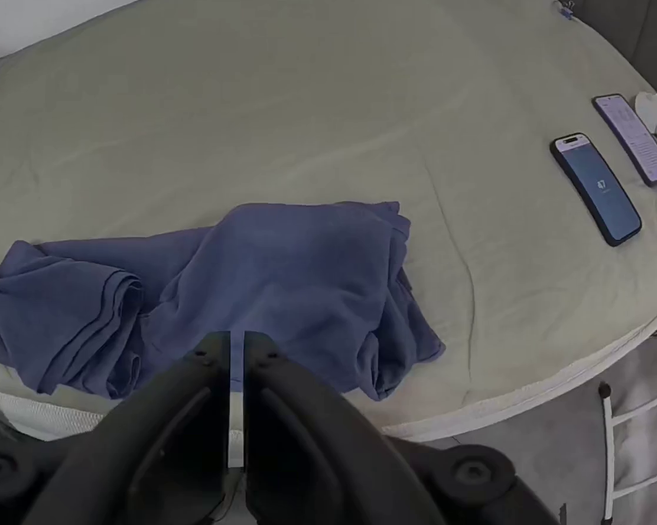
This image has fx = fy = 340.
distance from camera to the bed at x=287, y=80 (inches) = 16.5
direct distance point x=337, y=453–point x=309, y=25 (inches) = 24.6
